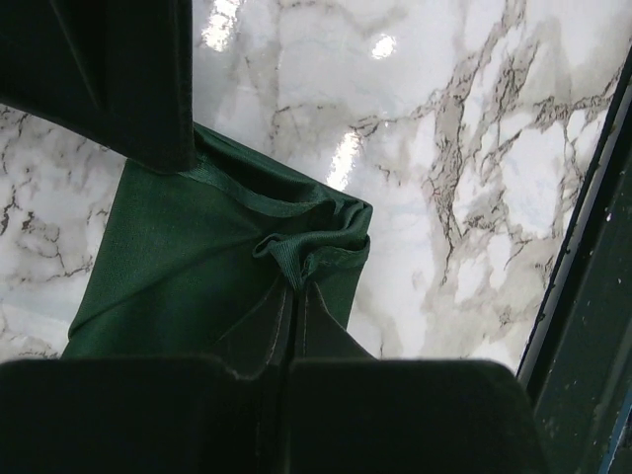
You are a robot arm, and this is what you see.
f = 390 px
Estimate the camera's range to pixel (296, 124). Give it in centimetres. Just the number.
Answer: 15.8
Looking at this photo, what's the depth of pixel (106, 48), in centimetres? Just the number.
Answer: 8.8
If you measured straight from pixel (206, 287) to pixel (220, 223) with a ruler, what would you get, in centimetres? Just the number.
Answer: 2.5
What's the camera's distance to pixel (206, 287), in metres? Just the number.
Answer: 0.146
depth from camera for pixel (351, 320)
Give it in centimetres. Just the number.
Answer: 17.1
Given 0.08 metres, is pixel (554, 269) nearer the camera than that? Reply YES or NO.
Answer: NO
